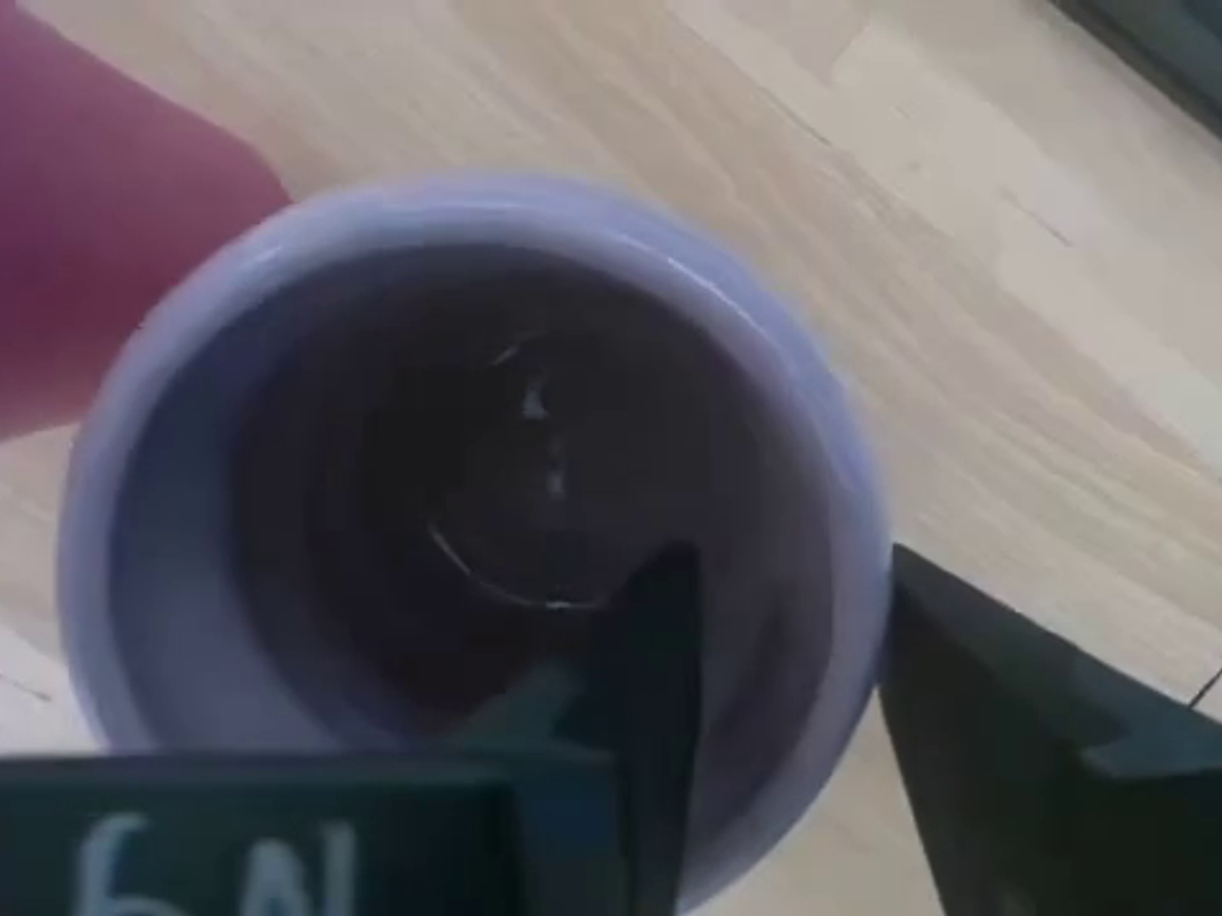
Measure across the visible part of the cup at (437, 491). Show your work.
True size ≈ 8.1 cm
Edge pixels: (97, 398), (884, 614)
Size in pixels = √((884 - 97)² + (614 - 398)²) = 816 px
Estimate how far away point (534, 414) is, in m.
0.16
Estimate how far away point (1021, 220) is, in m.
0.22
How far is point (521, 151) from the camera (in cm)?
17.3
